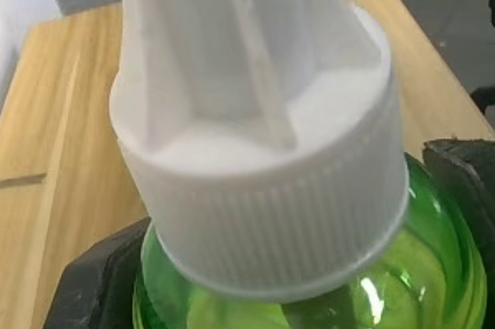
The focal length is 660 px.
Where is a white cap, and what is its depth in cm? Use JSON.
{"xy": [254, 106], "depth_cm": 5.9}
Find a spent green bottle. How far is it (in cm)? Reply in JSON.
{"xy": [308, 293], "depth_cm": 6.5}
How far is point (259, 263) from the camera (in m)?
0.064
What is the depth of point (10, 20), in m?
0.549
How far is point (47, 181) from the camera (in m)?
0.364
